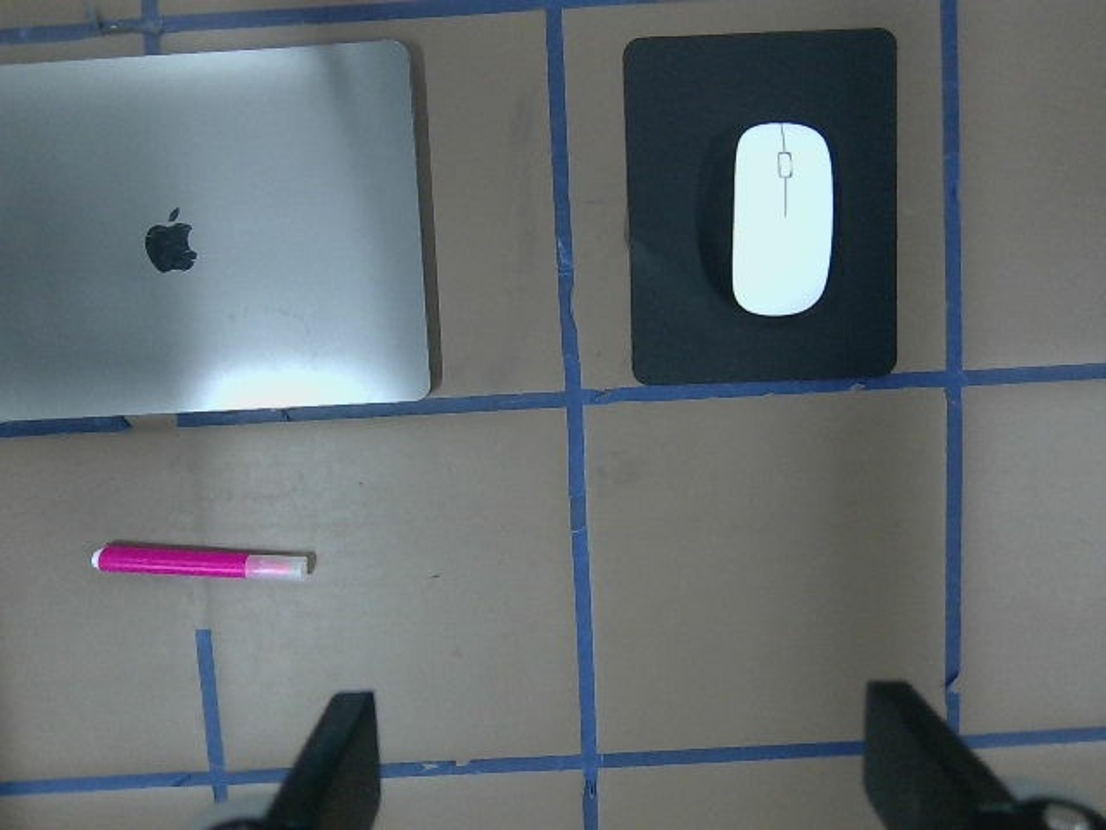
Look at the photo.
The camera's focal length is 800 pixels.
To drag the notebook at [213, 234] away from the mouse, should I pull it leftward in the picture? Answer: yes
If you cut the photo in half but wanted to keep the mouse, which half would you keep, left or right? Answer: right
